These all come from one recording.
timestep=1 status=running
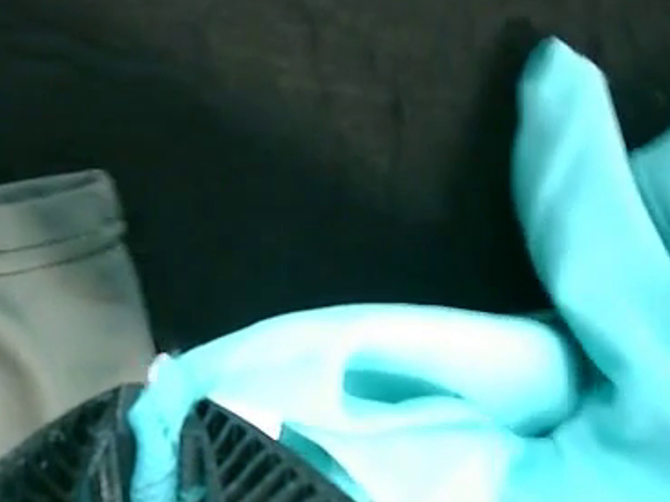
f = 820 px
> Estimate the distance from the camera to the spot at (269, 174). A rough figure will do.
Approx. 25 centimetres
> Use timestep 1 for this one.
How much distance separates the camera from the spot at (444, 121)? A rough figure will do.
Approx. 25 centimetres
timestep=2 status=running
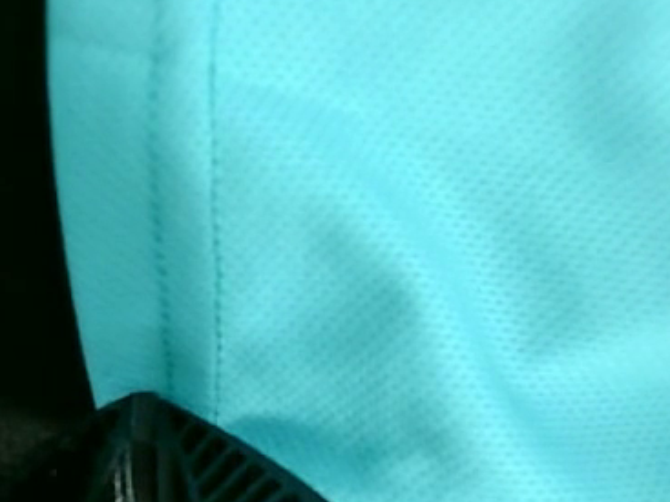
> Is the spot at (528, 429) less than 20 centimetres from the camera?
Yes
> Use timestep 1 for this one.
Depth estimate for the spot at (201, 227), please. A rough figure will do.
Approx. 25 centimetres
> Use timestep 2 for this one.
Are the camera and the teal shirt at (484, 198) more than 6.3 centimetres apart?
Yes
